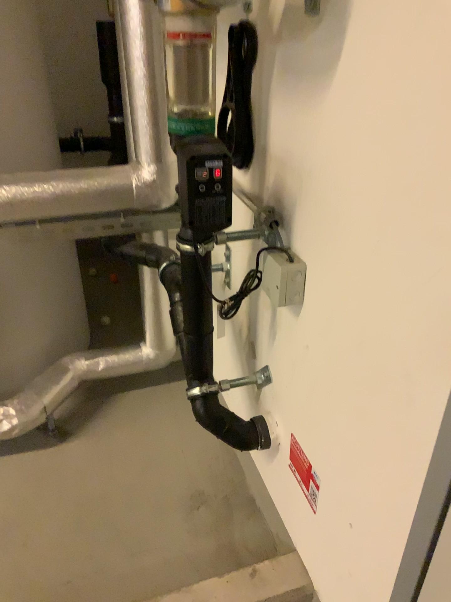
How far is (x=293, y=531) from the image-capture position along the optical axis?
3.65 feet

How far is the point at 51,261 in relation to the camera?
5.24ft

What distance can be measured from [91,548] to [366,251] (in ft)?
3.46

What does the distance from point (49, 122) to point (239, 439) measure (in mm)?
1135

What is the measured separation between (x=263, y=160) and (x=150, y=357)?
899 millimetres

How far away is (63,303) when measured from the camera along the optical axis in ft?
5.60

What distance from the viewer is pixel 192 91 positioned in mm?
825

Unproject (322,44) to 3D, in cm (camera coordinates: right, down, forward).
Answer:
(13, -35, 69)

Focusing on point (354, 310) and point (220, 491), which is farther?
point (220, 491)

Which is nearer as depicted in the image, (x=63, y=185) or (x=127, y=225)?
(x=63, y=185)

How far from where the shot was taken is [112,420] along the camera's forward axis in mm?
1661

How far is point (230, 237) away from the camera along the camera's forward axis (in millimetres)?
1077

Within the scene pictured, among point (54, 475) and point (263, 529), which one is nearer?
point (263, 529)

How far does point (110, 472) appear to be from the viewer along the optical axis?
147 cm

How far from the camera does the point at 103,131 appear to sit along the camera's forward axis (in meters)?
2.40

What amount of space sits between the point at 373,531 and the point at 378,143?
565 millimetres

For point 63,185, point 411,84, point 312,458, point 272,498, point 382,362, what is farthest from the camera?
point 272,498

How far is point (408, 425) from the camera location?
24.6 inches

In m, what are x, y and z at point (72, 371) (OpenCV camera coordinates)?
(-0.48, 0.24, 1.59)

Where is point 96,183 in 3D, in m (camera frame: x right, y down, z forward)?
(-0.29, -0.25, 1.13)

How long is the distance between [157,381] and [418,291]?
138 centimetres

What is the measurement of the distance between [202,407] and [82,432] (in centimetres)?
69

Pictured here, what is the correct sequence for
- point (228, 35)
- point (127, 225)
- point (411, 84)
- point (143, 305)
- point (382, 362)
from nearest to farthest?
point (411, 84)
point (382, 362)
point (228, 35)
point (127, 225)
point (143, 305)
